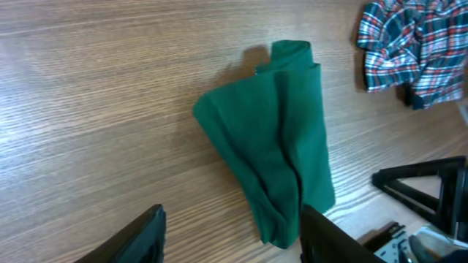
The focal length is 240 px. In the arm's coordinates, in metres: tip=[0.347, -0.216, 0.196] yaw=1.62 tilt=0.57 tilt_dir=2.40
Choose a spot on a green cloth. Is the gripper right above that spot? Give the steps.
Green cloth: pixel (288, 186)
Spot straight below the gripper: (160, 148)
Gap right in the picture ≈ 0.151 m
Gap up in the picture ≈ -0.049 m
Picture right, in the arm's axes = (cos(yaw), sin(yaw)) = (cos(1.62), sin(1.62)) = (-0.049, 0.999)
Picture up, in the arm's axes = (-sin(yaw), cos(yaw)) = (-0.999, -0.049)
Move = gap right × picture right + gap up × picture up = 0.151 × (-0.049, 0.999) + (-0.049) × (-0.999, -0.049) = (0.042, 0.153) m
Goal = tip + move = (0.347, -0.216) + (0.042, 0.153) = (0.389, -0.063) m
Distance to move = √(0.042² + 0.153²) = 0.159 m
Lined up (within 0.02 m)? 0.159 ≥ 0.02, so no
